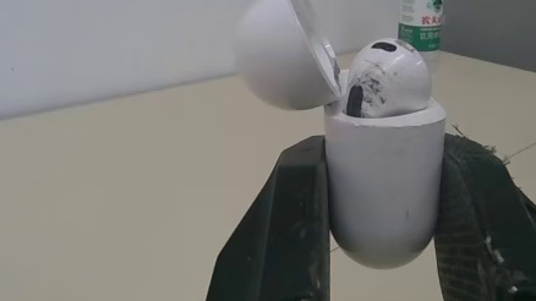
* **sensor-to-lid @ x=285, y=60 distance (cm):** 7.3
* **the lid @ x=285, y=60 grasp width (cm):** 1.5
